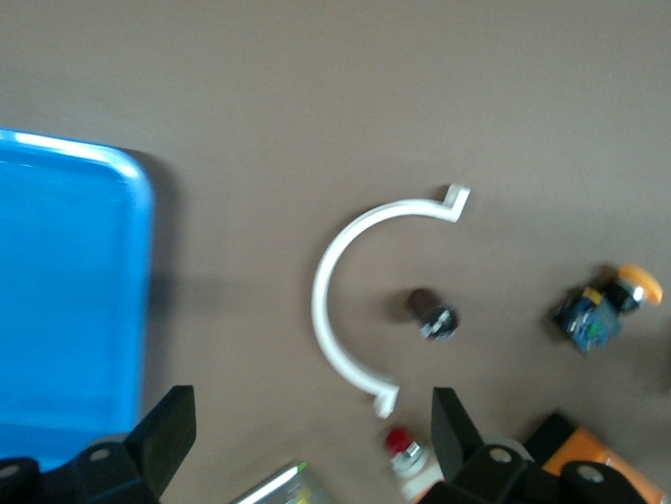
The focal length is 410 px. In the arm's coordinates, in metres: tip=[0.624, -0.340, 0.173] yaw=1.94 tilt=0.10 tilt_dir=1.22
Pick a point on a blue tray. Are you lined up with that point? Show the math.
Blue tray: at (76, 198)
Where the gripper would land: (309, 299)
Gap right in the image ≈ -0.176 m
Gap up in the image ≈ 0.088 m
Image right, in the arm's axes = (cos(yaw), sin(yaw)) = (cos(1.94), sin(1.94)) = (-0.361, 0.933)
Image up, in the arm's axes = (-sin(yaw), cos(yaw)) = (-0.933, -0.361)
Move = gap right × image right + gap up × image up = -0.176 × (-0.361, 0.933) + 0.088 × (-0.933, -0.361) = (-0.019, -0.196) m
New position = tip + move = (0.624, -0.340) + (-0.019, -0.196) = (0.605, -0.536) m
Length of the move = √((-0.019)² + (-0.196)²) = 0.197 m
Lined up (within 0.02 m)? 0.197 ≥ 0.02, so no
